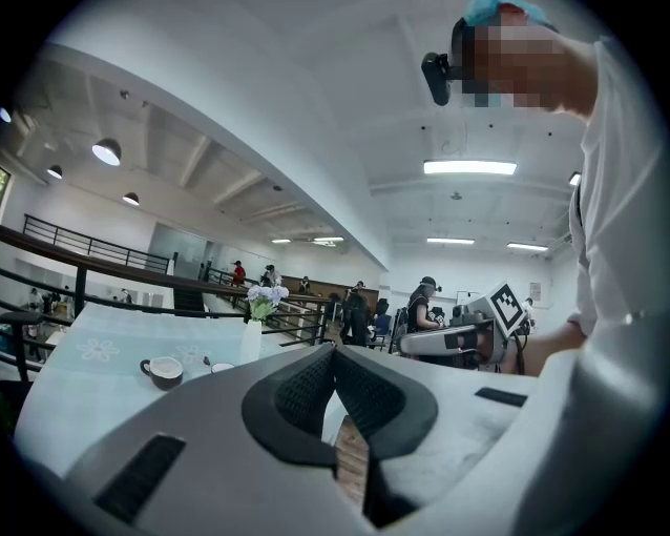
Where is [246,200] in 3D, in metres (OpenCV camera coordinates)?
(-2.924, -2.239, 4.606)

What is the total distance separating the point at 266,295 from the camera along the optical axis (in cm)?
56.0

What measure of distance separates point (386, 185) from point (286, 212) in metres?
3.27

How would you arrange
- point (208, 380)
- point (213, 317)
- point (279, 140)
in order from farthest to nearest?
point (279, 140) > point (213, 317) > point (208, 380)

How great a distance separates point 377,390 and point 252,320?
0.61m

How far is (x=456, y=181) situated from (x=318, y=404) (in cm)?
390.1

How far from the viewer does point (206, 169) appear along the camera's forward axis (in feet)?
10.51

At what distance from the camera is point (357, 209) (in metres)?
2.96

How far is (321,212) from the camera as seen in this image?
2.24m

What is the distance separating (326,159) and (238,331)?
7.732 feet

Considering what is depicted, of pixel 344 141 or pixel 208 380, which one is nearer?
pixel 208 380

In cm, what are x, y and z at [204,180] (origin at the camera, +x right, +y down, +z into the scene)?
(-393.2, -264.5, 360.8)

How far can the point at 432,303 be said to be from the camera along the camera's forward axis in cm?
462.1

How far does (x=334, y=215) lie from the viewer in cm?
235.4

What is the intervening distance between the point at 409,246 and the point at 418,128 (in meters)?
3.94

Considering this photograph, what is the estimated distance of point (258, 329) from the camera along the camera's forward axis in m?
0.56

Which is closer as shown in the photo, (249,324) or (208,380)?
(208,380)

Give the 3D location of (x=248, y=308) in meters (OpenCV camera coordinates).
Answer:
(-0.796, 0.373, 1.330)

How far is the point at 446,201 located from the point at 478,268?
8.948ft

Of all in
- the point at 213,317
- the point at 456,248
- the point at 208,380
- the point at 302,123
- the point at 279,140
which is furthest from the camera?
the point at 456,248

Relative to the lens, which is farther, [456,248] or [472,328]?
[456,248]

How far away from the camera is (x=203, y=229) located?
4.73 meters

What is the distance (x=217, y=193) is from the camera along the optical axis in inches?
171.05
